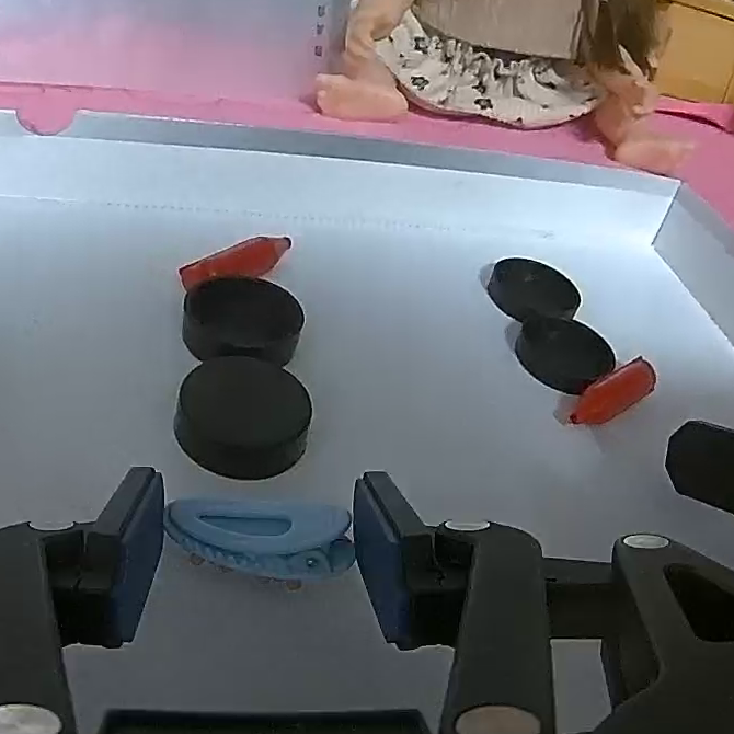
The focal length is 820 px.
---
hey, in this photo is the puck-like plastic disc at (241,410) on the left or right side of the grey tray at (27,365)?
right
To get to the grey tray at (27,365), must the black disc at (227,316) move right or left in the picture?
left
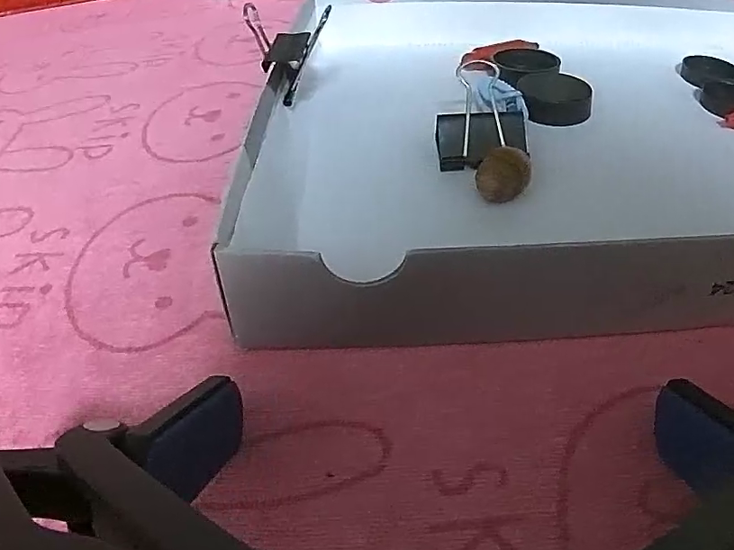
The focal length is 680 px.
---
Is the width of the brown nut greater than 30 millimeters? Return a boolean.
False
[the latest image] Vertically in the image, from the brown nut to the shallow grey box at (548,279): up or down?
down
